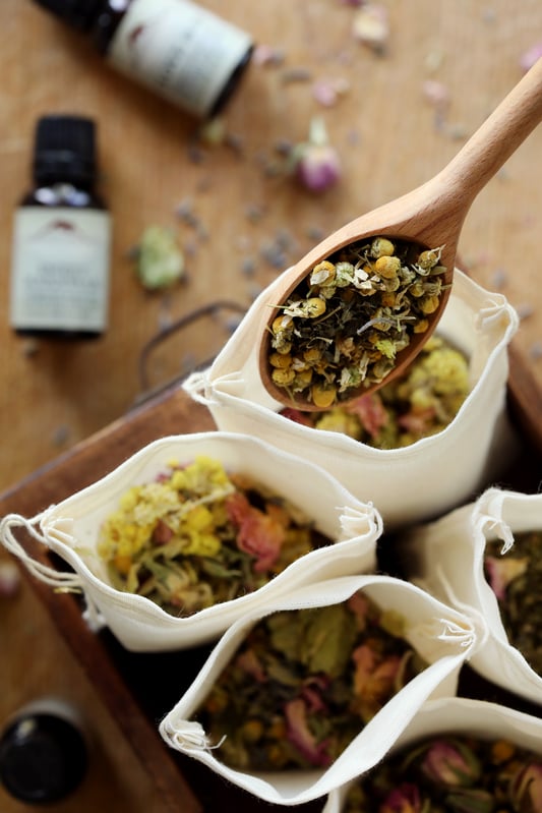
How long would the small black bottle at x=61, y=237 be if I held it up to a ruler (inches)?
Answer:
around 2.7 inches
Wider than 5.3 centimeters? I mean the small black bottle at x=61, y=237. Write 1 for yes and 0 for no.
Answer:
0
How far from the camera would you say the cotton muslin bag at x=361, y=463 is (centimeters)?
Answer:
around 32.1 centimeters
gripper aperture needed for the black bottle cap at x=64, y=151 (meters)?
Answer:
around 0.019 meters
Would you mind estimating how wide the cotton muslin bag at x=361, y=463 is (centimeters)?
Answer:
around 7.9 centimeters
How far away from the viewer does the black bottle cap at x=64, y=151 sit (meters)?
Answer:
around 0.413 meters
